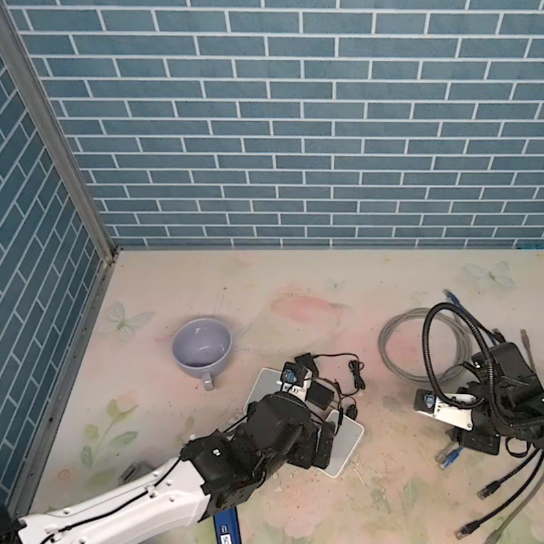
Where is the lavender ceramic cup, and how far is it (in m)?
(200, 345), 1.028 m
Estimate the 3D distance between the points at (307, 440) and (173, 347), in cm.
38.0
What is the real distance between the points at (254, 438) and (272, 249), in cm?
71.5
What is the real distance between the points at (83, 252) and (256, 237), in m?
0.407
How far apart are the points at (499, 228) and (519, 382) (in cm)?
65.9
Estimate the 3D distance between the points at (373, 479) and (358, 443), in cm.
6.8
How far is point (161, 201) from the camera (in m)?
1.173
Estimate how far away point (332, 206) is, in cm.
118.9
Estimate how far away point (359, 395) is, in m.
0.980
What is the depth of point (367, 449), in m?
0.916
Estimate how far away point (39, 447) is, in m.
0.970
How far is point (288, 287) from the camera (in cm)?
116.7
